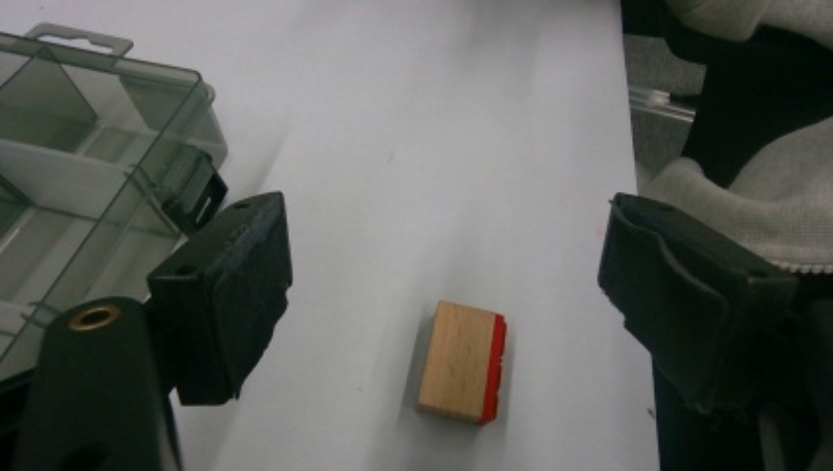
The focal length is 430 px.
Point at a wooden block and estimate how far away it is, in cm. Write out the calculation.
Position in the image: (460, 375)
Opposite edges: (454, 417), (477, 310)
Apparent size = √((477 − 454)² + (417 − 310)²) = 109 px
Actual size ≈ 3.5 cm
Distance = focal length × actual size / apparent size = 430 × 3.5 / 109 = 13.8 cm
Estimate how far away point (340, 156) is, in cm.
19.9
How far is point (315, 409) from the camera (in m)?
0.143
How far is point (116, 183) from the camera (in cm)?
14.2
